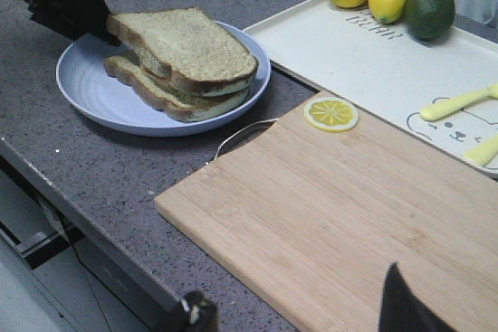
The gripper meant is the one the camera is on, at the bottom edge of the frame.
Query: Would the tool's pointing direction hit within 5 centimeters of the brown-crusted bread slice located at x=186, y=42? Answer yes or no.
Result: no
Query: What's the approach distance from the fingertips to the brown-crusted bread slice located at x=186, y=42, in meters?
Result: The approach depth from the fingertips to the brown-crusted bread slice located at x=186, y=42 is about 0.399 meters.
